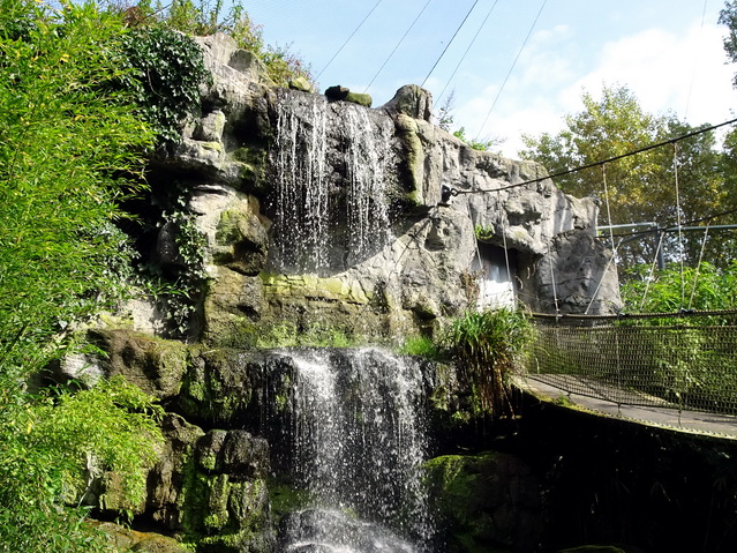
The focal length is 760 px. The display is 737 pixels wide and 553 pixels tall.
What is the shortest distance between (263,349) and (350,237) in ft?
7.00

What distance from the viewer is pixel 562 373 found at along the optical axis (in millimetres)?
6922

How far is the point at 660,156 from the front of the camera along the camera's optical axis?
59.3 ft

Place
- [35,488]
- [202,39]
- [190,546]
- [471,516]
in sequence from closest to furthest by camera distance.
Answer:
[35,488], [190,546], [471,516], [202,39]

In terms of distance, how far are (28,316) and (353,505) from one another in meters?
3.42

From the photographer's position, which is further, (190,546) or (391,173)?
(391,173)

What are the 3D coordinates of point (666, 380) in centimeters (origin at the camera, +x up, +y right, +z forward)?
(-79, 222, 584)

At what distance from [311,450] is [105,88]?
12.1 ft

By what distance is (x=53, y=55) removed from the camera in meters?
3.26

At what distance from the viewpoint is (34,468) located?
9.60ft

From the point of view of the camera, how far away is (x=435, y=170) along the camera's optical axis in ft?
28.4

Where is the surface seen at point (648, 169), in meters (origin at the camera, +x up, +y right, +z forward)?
(2.41, 6.37, 18.13)

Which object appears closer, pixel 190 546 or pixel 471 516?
pixel 190 546

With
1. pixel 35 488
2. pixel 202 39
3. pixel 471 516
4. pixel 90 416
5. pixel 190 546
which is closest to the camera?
pixel 35 488

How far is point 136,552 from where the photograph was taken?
4.21 m

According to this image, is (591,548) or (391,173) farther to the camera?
(391,173)

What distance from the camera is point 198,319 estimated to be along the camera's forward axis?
6.83 metres

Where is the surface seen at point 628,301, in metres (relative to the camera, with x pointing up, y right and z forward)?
(-0.31, 3.04, 9.21)

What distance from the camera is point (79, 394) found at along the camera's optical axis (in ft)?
12.4

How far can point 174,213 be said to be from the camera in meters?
6.92

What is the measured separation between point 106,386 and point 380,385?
2745 millimetres

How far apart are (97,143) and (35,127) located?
0.64m

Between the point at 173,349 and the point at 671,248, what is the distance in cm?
1630
